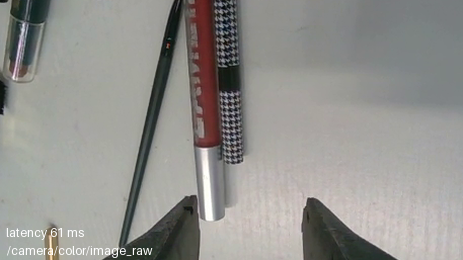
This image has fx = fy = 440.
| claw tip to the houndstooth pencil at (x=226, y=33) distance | 8 cm. |
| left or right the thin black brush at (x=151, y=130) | Left. |
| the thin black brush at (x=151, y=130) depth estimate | 23 cm. |
